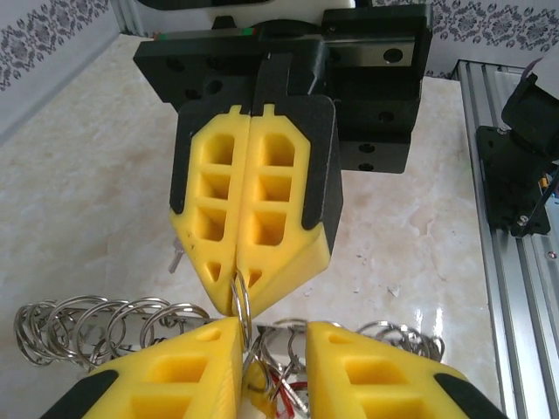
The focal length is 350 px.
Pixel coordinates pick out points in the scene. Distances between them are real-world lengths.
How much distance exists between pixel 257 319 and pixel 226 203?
0.283m

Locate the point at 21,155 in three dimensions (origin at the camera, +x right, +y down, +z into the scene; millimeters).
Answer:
(-382, -86, 515)

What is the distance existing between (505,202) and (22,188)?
25.92 inches

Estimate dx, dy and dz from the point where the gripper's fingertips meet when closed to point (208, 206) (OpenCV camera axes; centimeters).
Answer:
(-2.2, -3.6, 1.5)

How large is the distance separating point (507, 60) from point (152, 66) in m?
0.765

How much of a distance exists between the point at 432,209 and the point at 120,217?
410 mm

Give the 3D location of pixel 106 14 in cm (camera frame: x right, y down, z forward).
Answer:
(-36.4, -43.3, 74.3)

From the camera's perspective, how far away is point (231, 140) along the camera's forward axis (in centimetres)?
11.1

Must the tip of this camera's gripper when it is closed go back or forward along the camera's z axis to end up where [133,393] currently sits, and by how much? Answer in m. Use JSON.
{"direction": "back", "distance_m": 0.035}

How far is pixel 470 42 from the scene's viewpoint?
0.650 metres

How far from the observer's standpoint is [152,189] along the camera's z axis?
474mm

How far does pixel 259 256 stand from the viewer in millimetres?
103

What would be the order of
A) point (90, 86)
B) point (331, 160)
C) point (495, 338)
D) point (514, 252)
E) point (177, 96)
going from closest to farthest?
point (331, 160), point (177, 96), point (495, 338), point (514, 252), point (90, 86)

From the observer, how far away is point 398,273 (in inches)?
15.67

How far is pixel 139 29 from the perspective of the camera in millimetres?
803

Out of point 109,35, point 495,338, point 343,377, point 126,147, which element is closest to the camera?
point 343,377

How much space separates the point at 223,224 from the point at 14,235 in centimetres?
44.1

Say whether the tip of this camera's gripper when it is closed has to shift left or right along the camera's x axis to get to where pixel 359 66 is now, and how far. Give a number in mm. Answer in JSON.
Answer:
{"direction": "right", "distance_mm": 29}

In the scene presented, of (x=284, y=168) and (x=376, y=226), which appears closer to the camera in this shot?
(x=284, y=168)

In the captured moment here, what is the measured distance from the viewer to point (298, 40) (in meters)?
0.110

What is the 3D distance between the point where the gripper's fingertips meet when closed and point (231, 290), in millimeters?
20

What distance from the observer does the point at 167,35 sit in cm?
12.8

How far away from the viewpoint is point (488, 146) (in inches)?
20.36

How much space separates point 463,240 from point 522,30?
46.0 cm

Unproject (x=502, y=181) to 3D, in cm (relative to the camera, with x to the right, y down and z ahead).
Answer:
(31.4, -4.3, 46.7)

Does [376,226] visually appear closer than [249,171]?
No

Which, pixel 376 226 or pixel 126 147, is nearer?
pixel 376 226
